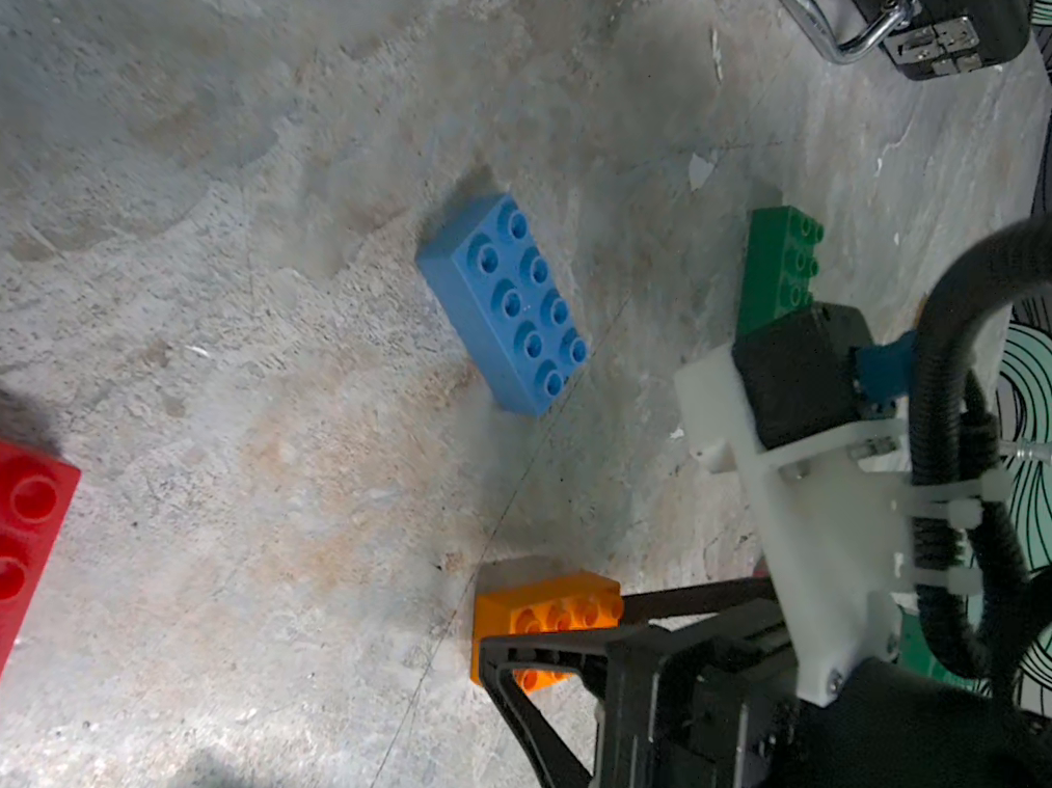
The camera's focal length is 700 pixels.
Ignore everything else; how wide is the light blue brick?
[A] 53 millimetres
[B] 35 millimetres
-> B
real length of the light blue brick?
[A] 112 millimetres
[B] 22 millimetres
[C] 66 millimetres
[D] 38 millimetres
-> C
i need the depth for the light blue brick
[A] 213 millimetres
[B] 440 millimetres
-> A
